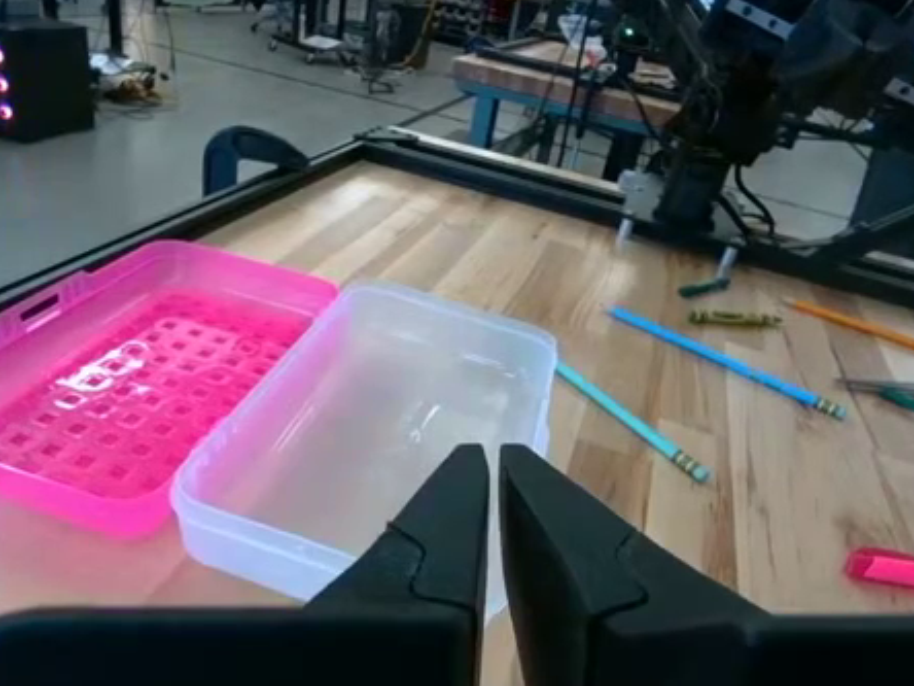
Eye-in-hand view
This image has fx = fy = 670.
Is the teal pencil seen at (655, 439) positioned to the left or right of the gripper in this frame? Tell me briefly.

I'm going with right.

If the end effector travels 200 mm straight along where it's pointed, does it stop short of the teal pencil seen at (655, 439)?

Yes

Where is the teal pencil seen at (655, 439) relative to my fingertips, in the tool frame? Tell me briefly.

You'd move 116 mm right, 120 mm down and 257 mm forward.

